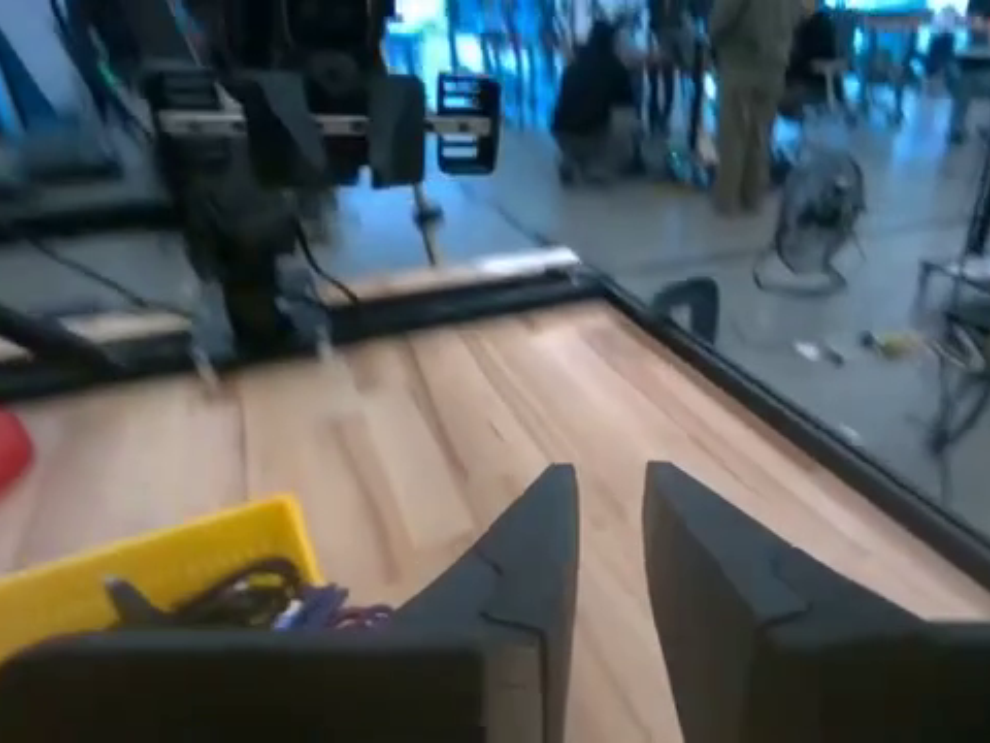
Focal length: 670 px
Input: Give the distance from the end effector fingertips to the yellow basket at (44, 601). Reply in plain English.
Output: approx 12.8 in
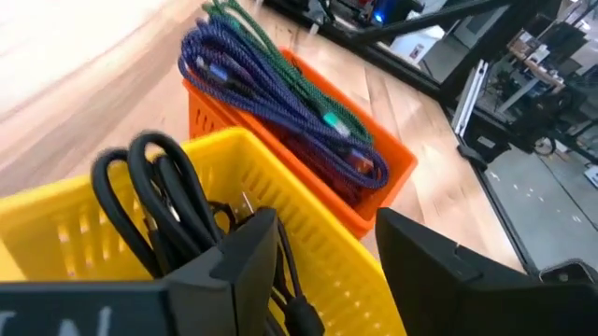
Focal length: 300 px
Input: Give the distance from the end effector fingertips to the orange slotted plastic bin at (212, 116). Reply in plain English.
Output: approx 4.4 in
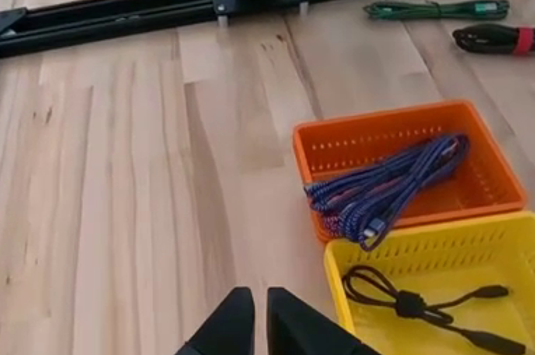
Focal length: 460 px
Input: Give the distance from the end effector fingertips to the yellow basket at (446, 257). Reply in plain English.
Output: approx 11.4 in
